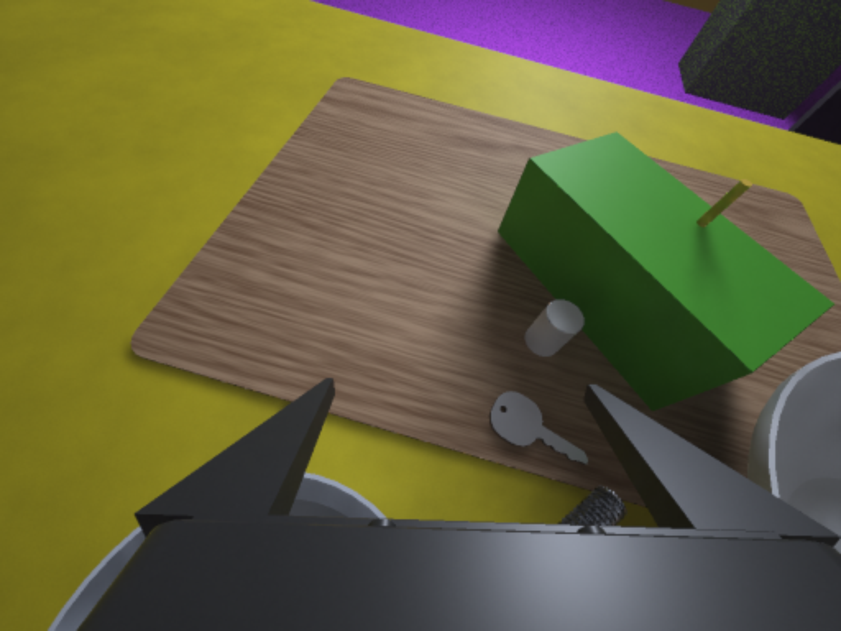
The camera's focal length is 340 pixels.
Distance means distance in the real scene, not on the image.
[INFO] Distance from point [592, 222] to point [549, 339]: 3 inches
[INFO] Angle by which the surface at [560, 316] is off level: 1 deg
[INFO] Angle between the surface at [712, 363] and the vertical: 0 deg
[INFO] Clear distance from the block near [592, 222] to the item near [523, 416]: 2 inches
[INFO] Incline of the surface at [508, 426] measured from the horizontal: 1 deg
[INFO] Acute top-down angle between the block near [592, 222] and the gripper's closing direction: 58 deg
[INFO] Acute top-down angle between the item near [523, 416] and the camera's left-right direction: 32 deg
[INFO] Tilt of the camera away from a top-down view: 31 deg
